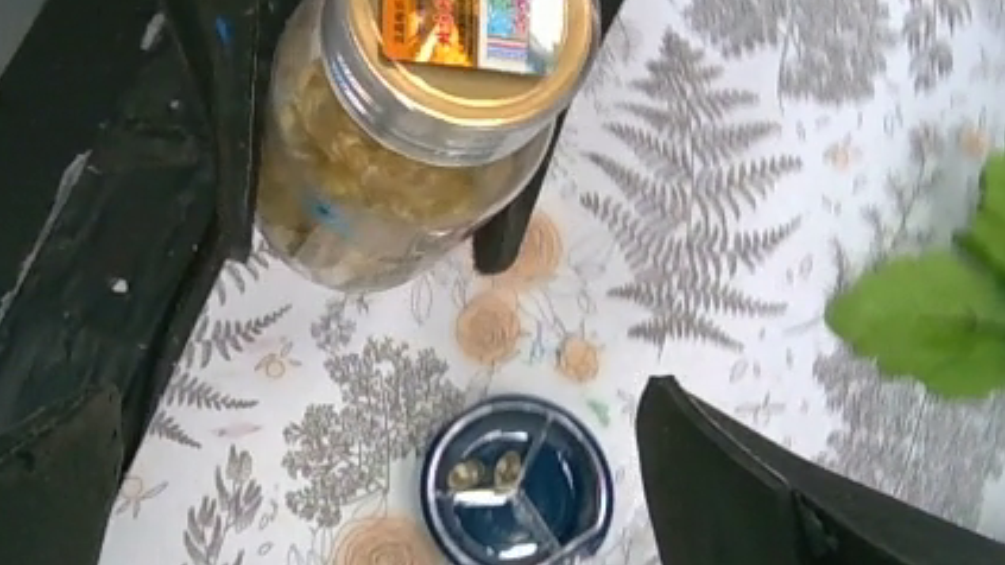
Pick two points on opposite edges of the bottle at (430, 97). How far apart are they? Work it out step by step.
Actual size ≈ 4.6 cm
Edge pixels: (301, 5), (532, 171)
Size in the image = √((532 - 301)² + (171 - 5)²) = 284 px
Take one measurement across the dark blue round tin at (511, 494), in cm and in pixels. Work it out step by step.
Actual size ≈ 7.3 cm
Edge pixels: (438, 545), (593, 439)
Size in the image = √((593 - 438)² + (545 - 439)²) = 188 px
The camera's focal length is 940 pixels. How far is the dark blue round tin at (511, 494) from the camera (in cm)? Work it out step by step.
Depth = focal length × actual size / size in the image = 940 × 7.3 / 188 = 36.5 cm
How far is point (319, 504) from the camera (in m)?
0.37
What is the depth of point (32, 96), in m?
0.42
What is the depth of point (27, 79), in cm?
42.5
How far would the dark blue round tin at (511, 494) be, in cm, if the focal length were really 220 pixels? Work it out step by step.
Depth = focal length × actual size / size in the image = 220 × 7.3 / 188 = 8.5 cm
